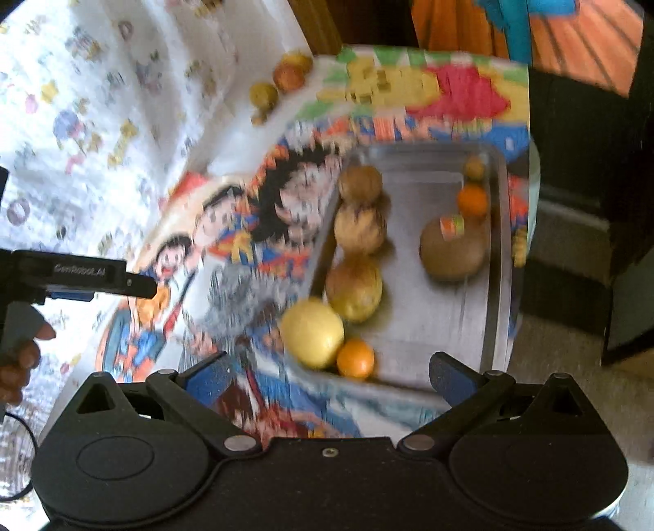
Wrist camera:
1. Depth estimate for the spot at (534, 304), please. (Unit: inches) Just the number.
31.1
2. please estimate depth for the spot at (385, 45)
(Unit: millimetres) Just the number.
639
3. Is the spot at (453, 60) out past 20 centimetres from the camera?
yes
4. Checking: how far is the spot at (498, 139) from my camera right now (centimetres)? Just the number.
30.5
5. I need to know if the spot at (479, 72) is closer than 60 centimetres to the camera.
yes
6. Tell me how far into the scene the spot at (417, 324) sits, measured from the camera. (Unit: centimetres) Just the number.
27.7
